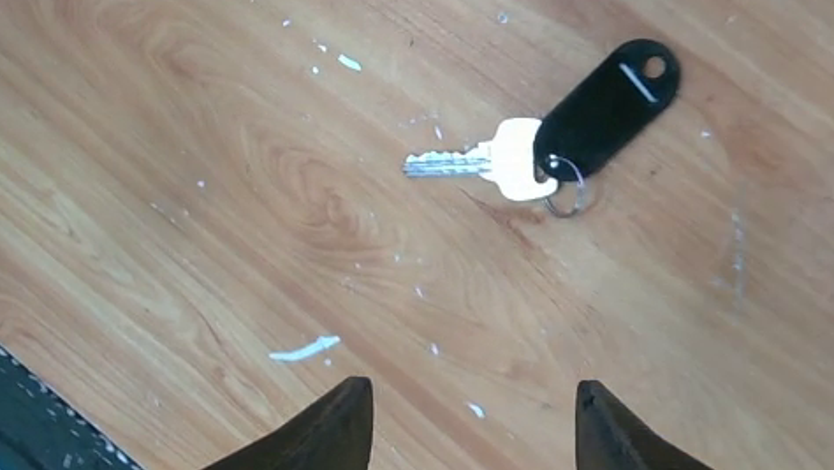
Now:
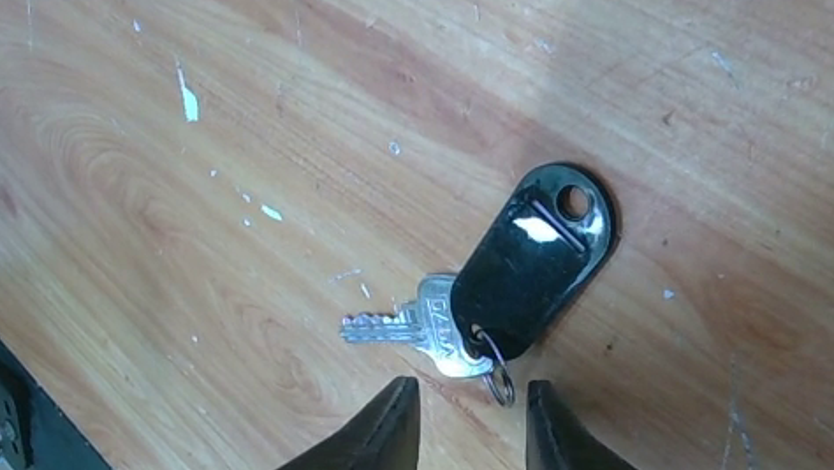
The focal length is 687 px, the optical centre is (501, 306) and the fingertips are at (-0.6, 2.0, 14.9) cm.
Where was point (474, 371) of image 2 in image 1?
[536, 195]
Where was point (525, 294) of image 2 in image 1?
[600, 133]
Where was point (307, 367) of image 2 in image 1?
[348, 203]
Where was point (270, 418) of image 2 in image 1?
[281, 257]
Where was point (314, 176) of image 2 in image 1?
[410, 34]
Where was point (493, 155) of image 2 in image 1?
[591, 30]
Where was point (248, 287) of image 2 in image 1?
[297, 131]
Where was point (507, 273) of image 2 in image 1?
[588, 117]
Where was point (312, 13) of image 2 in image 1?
out of view
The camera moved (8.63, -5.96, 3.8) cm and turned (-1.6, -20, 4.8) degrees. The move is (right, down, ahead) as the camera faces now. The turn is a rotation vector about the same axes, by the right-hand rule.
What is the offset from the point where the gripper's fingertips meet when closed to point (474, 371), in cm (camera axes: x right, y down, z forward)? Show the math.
Match in image 1: (536, 195)
Lens distortion: small
Without the rotation = (536, 195) rotated by (1.6, 20, -4.8) degrees = (780, 152)
Shift in x = 780 - 474 = 306 px
Pixels from centre = 780 - 501 = 279 px
Depth = (focal length * move right - pixels from centre * move ahead) / shift = (687 * 8.63 - 279 * 3.8) / 306 = (5928.81 - 1060.2) / 306 = 4868.61 / 306 = 15.9 cm
Right of the camera = (x - centre x) * depth / focal length = (474 - 501) * 15.9 / 687 = -0.6 cm
Down from the camera = (y - centre y) * depth / focal length = (371 - 306) * 15.9 / 687 = 1.5 cm
Offset = (right, down, depth) - fingertips = (-0.6, 1.5, 15.9) - (-0.6, 2.0, 14.9) = (0.0, -0.5, 1.0) cm
If I closed now, would that point be between the fingertips? maybe
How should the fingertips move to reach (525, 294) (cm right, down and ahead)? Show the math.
Match in image 1: (600, 133)
Lens distortion: small
Without the rotation = (600, 133) rotated by (1.6, 20, -4.8) degrees = (852, 71)
Shift in x = 852 - 525 = 327 px
Pixels from centre = 852 - 501 = 351 px
Depth = (focal length * move right - pixels from centre * move ahead) / shift = (687 * 8.63 - 351 * 3.8) / 327 = (5928.81 - 1333.8) / 327 = 4595.01 / 327 = 14.1 cm
Right of the camera = (x - centre x) * depth / focal length = (525 - 501) * 14.1 / 687 = 0.5 cm
Down from the camera = (y - centre y) * depth / focal length = (294 - 306) * 14.1 / 687 = -0.2 cm
Offset = (right, down, depth) - fingertips = (0.5, -0.2, 14.1) - (-0.6, 2.0, 14.9) = (1.1, -2.2, -0.8) cm
If I closed now, would that point be between the fingertips? no
